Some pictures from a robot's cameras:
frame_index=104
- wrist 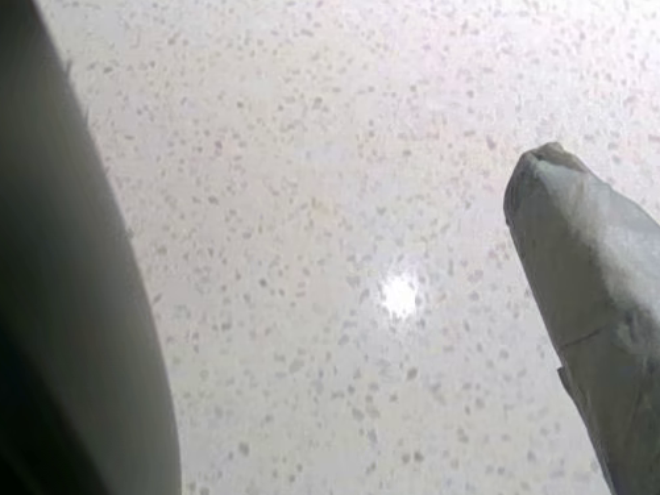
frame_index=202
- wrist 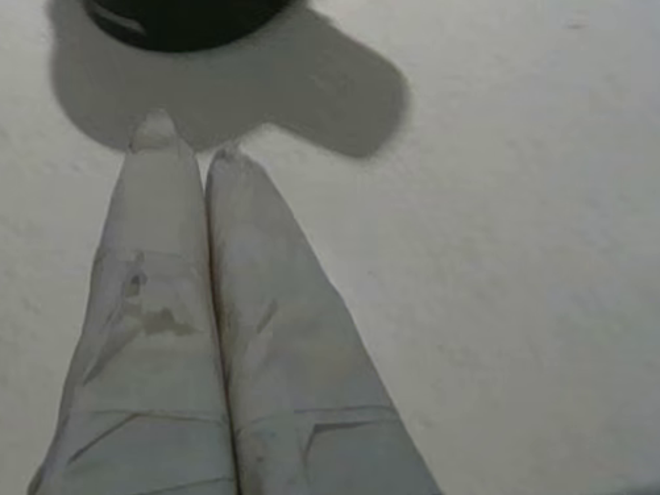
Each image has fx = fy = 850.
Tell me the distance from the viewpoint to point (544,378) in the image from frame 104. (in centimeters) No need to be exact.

roughly 28 centimeters

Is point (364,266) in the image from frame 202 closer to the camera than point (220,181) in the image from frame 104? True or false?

false

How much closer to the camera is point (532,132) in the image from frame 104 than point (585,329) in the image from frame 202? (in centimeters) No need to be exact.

6 centimeters

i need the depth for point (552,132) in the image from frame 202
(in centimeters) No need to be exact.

roughly 44 centimeters

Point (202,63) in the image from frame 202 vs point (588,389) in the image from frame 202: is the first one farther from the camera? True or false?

true

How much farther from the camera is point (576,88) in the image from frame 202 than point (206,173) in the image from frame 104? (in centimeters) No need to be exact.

13 centimeters

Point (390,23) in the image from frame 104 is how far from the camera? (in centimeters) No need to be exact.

roughly 38 centimeters

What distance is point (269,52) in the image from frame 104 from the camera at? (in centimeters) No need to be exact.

roughly 37 centimeters

